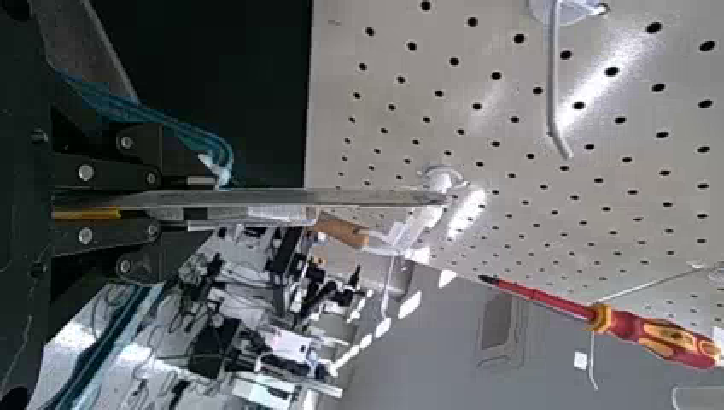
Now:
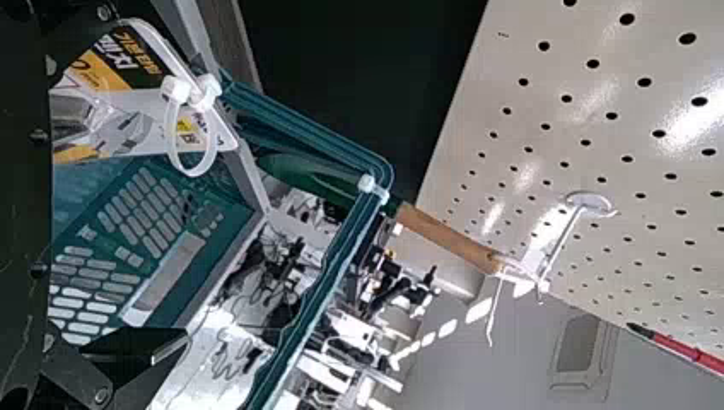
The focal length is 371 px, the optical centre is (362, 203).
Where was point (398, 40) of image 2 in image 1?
[259, 35]
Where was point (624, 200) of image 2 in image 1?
[469, 170]
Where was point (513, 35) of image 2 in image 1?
[342, 22]
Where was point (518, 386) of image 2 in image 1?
[450, 370]
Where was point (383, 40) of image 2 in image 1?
[244, 35]
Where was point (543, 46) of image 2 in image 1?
[369, 32]
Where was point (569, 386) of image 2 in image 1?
[493, 362]
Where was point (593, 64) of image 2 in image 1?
[412, 46]
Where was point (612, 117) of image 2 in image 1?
[439, 94]
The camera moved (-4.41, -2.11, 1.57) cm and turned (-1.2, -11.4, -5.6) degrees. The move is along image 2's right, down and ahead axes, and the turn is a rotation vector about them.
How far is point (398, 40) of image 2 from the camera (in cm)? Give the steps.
In image 1: (259, 35)
Lens distortion: small
Corrected for the turn = (259, 35) rotated by (1.2, 11.4, 5.6) degrees = (351, 25)
Parallax in x = 351 − 398 = -47 px
Pixels from centre = 351 − 362 = -11 px
Depth = (focal length × move right − pixels from centre × move ahead) / parallax = (371 × (-4.41) − (-11) × 1.57) / (-47) = (-1636.11 − (-17.27)) / (-47) = -1618.84 / (-47) = 34.4 cm
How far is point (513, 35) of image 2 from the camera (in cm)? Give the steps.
In image 1: (342, 22)
Lens distortion: small
Corrected for the turn = (342, 22) rotated by (1.2, 11.4, 5.6) degrees = (435, 12)
Parallax in x = 435 − 513 = -78 px
Pixels from centre = 435 − 362 = 73 px
Depth = (focal length × move right − pixels from centre × move ahead) / parallax = (371 × (-4.41) − 73 × 1.57) / (-78) = (-1636.11 − 114.61) / (-78) = -1750.72 / (-78) = 22.4 cm
